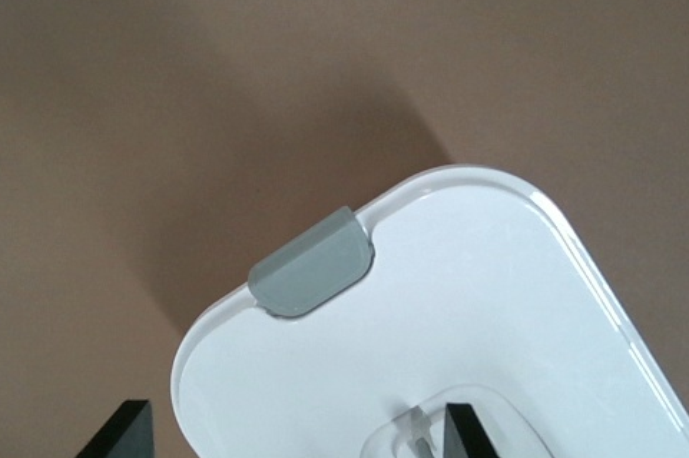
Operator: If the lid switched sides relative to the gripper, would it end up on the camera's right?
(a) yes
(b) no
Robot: (b) no
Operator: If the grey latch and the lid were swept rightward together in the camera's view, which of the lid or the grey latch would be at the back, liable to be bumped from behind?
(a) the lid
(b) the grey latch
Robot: (b) the grey latch
